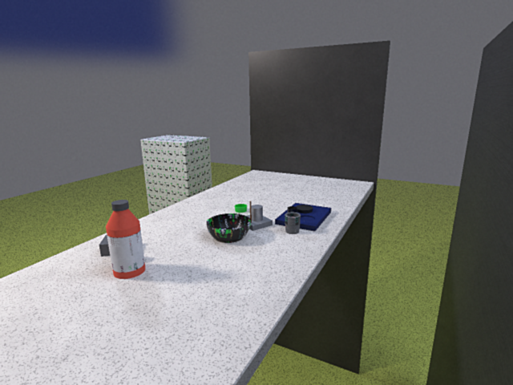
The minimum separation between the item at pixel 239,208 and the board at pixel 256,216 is 57 mm.
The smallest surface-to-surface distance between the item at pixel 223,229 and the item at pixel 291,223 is 88 mm.
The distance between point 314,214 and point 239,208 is 223 mm.
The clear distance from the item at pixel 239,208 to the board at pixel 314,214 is 118 mm.
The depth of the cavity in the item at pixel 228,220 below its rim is 34 mm.
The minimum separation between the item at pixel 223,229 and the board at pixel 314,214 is 88 mm.
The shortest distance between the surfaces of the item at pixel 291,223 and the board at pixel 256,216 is 47 mm.
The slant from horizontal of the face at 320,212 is 1 deg.
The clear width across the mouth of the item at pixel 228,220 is 101 mm.
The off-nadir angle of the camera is 73 deg.
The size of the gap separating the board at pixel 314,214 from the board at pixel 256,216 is 8 mm.
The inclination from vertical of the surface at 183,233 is 90 deg.
